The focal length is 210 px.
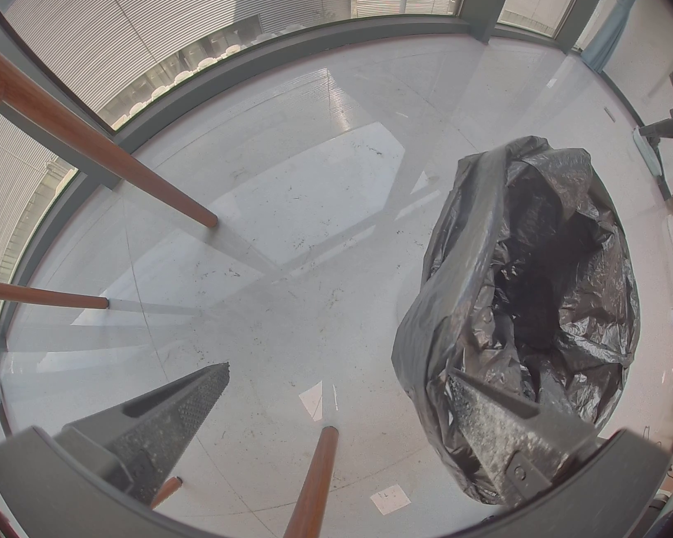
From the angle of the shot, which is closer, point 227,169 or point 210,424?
point 210,424

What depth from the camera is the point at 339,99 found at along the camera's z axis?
0.455 metres

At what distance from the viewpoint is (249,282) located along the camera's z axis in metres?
0.349

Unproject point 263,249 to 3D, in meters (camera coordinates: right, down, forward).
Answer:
(-0.128, -0.034, 0.362)

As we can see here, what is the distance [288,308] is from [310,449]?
0.782 feet

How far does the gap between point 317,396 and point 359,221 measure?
11.91 inches

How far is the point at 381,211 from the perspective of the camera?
0.382 metres

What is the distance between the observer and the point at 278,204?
1.258 feet

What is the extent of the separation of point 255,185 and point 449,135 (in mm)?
465

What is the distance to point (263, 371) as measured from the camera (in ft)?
1.037

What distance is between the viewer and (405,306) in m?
0.348

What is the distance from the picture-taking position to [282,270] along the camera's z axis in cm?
35.4

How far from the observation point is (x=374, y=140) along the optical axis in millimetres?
422

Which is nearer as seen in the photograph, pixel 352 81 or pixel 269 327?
pixel 269 327

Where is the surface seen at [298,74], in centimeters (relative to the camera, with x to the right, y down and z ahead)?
(-10.1, -56.6, 48.4)

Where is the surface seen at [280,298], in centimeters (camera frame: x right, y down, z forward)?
(-9.1, 4.9, 34.3)

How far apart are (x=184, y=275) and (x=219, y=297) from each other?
9.1 cm

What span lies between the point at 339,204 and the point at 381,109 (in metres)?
0.299

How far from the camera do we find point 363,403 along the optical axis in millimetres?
306

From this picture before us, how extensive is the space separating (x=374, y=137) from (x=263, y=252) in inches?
13.47
